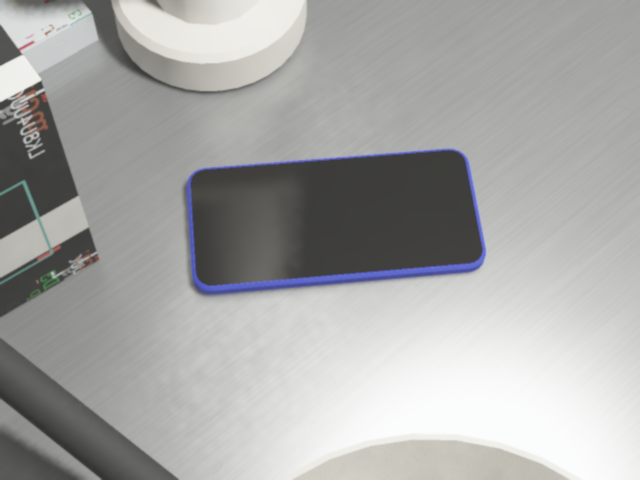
Operator: What's the distance from my viewpoint to the phone at [333, 221]? In m, please.
Robot: 0.647
Operator: I'm wondering how far the spot at pixel [619, 326] is from the phone at [333, 221]. In m, please.
Robot: 0.165
Operator: Nearer to camera: the spot at pixel [478, 227], or the spot at pixel [67, 396]?
Robot: spot at pixel [67, 396]
Operator: I'd like the distance from the camera to the spot at pixel [619, 326]. In m, please.
Robot: 0.628
Operator: Who is nearer to the camera, the spot at pixel [35, 390] or the spot at pixel [293, 234]?
Robot: spot at pixel [35, 390]
